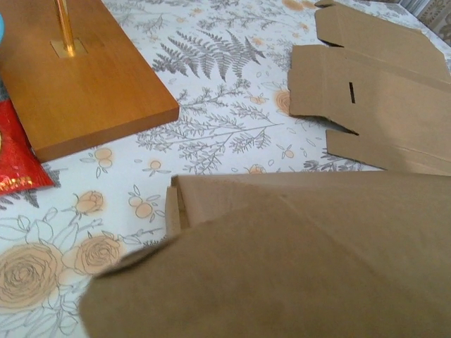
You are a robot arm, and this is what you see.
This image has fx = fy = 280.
Question: If the camera wanted to lean toward the red packet at column 22, row 172, which way would it lean, right or left?
Answer: Left

Question: A person stands in front of the camera, facing it. Which of their hands, right or left, is nearer to the red packet at column 22, row 172?
Answer: Right

